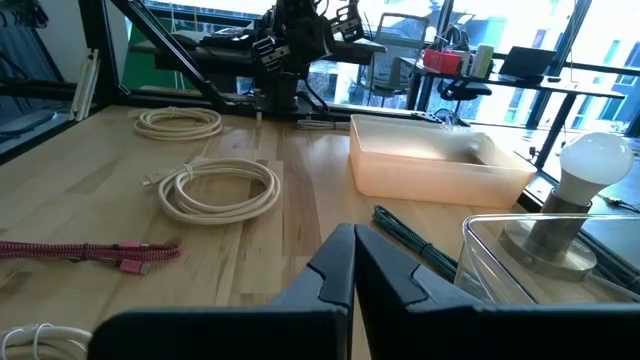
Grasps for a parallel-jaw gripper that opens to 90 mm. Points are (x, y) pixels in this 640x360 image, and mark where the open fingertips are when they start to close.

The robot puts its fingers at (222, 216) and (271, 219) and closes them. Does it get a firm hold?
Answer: No

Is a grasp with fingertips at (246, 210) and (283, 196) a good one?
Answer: No

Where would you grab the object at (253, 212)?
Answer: [[150, 196], [192, 194]]

